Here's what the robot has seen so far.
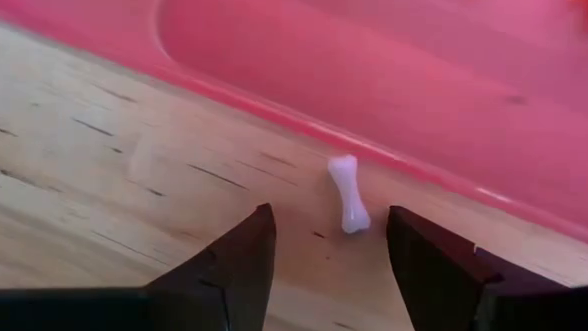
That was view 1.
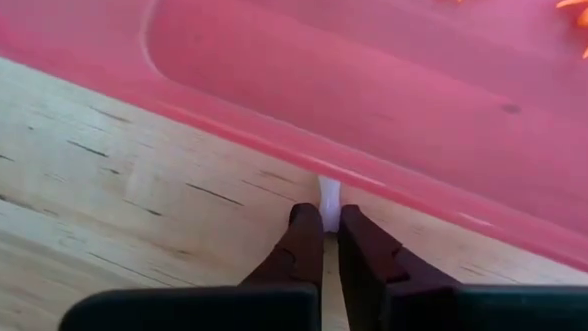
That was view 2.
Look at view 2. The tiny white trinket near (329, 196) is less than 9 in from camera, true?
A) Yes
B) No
A)

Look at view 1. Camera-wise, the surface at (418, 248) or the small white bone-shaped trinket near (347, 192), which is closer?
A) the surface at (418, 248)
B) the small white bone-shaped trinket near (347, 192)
A)

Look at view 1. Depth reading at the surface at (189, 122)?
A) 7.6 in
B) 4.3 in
B)

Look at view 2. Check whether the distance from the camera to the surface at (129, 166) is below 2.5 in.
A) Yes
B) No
B)

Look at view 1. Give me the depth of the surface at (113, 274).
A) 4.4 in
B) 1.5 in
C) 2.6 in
A)

